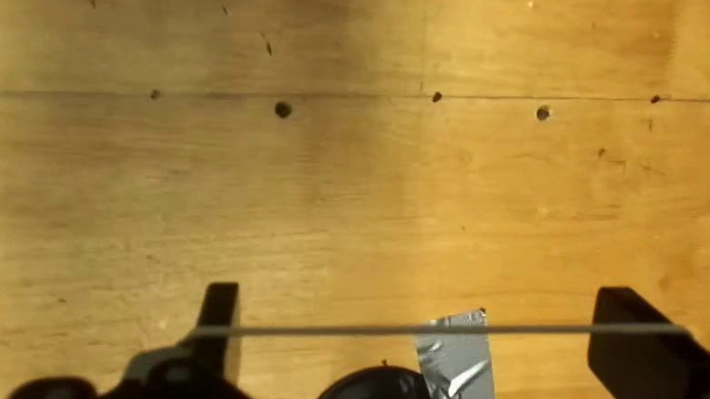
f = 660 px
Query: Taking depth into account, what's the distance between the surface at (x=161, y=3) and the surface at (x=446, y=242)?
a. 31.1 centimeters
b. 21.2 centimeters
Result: b.
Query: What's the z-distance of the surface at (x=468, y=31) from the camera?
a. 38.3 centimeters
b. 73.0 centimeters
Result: a.
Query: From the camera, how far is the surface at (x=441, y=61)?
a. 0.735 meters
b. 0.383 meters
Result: b.
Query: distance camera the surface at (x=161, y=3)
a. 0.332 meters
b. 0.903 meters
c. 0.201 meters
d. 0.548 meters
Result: a.
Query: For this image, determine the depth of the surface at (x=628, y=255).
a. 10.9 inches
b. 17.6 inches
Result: b.
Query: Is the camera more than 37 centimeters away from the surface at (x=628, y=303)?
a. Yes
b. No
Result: b.
